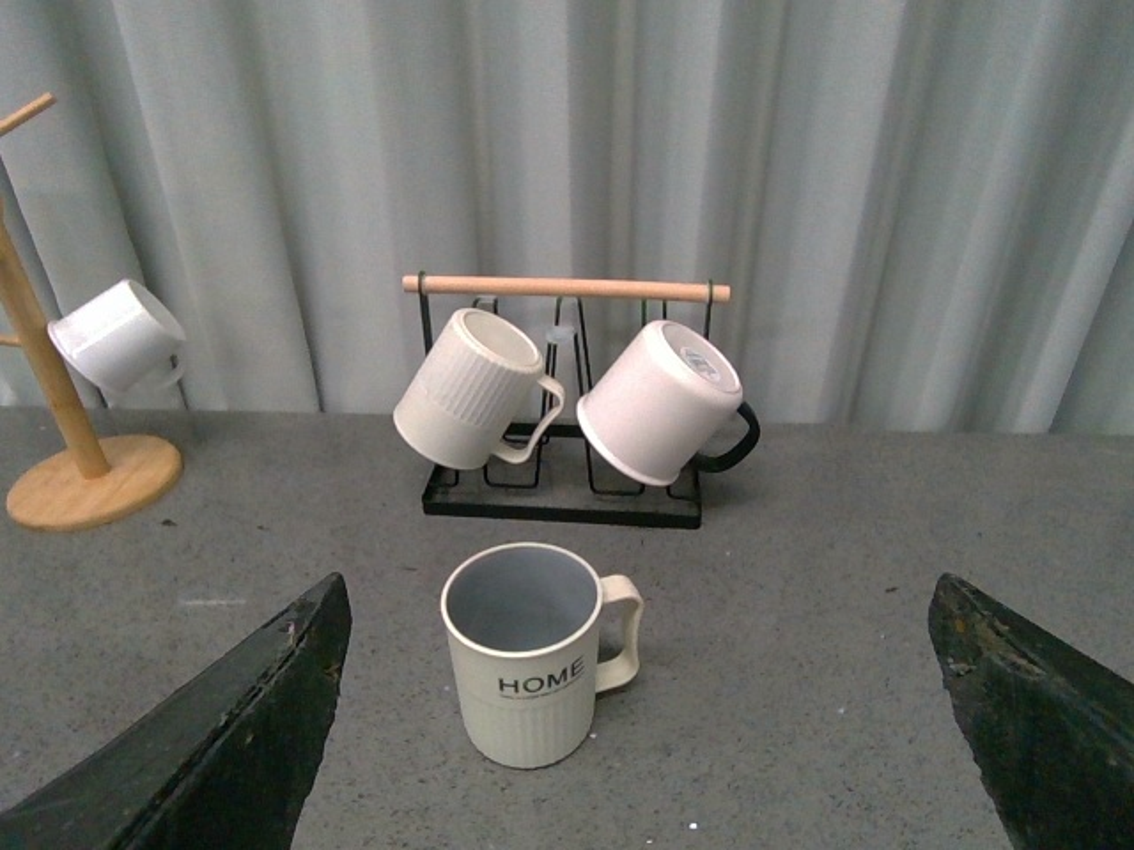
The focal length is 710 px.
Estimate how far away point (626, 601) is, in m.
0.39
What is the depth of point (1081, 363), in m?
0.67
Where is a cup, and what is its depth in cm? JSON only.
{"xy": [528, 654], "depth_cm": 33.4}
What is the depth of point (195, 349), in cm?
69.7
